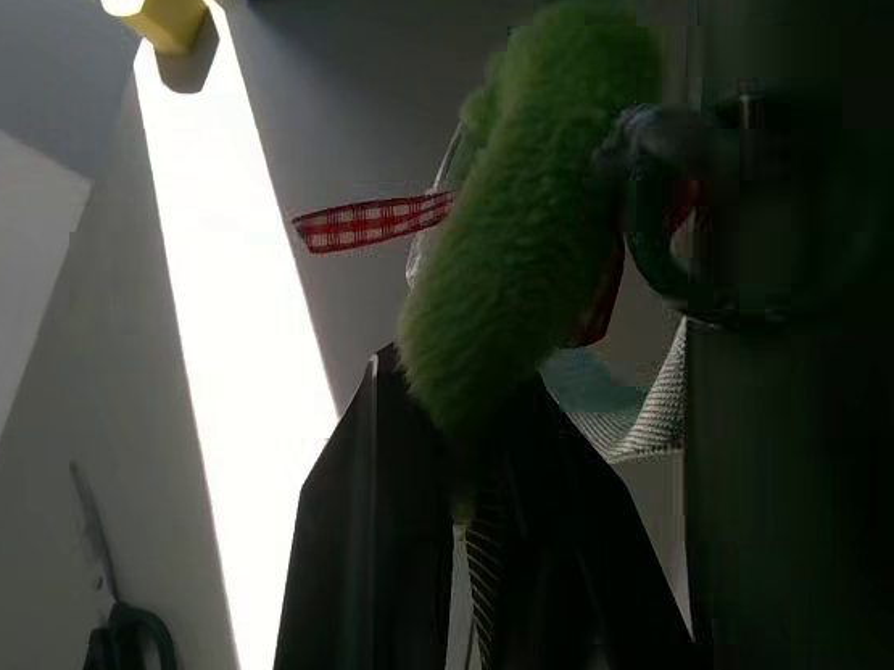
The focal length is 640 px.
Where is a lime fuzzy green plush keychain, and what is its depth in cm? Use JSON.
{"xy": [513, 269], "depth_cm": 6.6}
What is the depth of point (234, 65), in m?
0.450
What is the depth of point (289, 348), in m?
0.323
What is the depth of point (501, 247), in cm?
6.7
